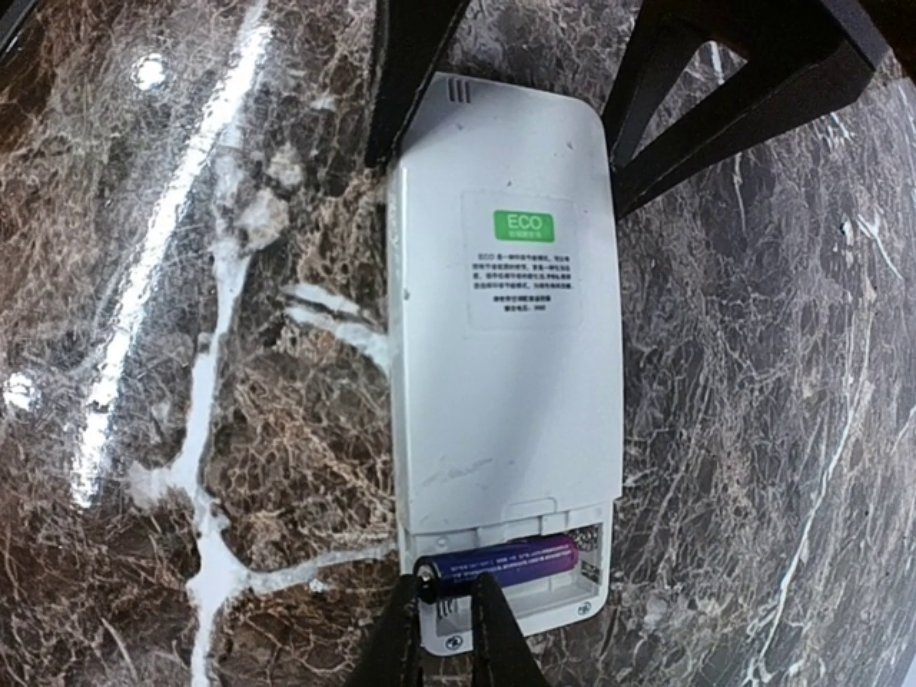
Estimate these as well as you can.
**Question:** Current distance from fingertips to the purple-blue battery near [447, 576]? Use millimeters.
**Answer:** 7

